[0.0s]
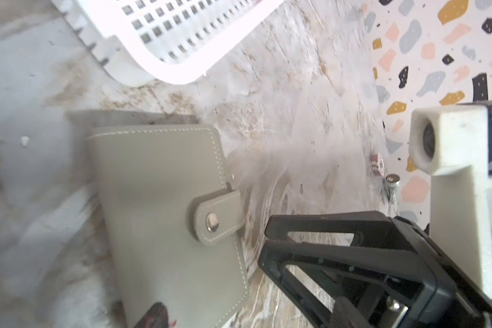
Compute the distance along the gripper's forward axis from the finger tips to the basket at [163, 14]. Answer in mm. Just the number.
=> 111
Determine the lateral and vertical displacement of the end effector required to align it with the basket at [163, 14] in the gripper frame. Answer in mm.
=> left by 50, then up by 92
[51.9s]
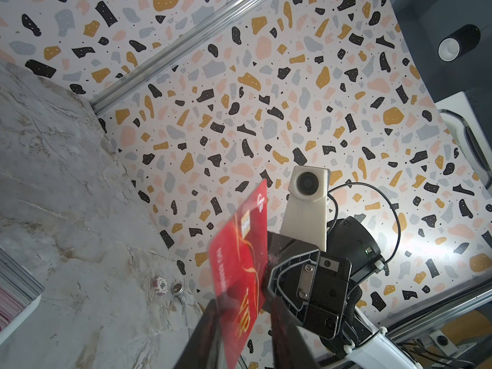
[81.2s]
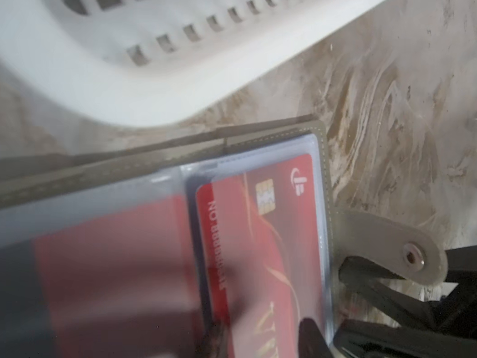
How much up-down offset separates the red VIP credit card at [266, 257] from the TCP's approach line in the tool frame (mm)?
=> up by 6
